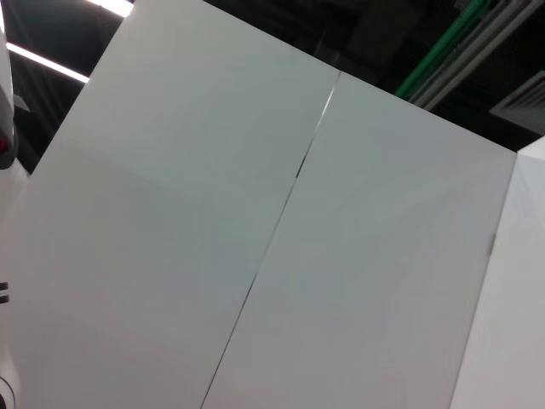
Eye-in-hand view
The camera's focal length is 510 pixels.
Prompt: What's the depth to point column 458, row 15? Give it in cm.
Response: 269.1 cm

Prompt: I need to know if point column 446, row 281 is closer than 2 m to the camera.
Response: yes

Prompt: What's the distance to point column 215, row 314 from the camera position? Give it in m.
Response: 0.804 m

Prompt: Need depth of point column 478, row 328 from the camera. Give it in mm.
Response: 883 mm

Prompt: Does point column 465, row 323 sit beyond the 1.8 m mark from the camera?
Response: no

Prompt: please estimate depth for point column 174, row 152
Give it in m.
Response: 0.836 m

